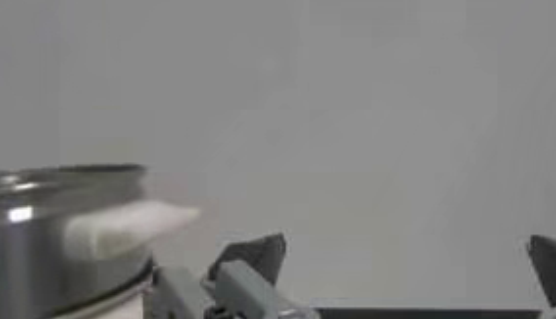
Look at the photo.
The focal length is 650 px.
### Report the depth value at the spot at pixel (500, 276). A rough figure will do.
about 680 mm

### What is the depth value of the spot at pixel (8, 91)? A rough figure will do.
about 807 mm

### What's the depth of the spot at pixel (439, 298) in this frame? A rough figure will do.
about 708 mm

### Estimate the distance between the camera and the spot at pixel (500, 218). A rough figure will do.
about 675 mm

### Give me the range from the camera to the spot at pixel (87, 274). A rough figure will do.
about 392 mm

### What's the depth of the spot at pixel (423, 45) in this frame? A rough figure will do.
about 692 mm

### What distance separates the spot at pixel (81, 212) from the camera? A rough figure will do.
about 389 mm

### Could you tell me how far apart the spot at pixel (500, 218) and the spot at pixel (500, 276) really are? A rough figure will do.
about 63 mm

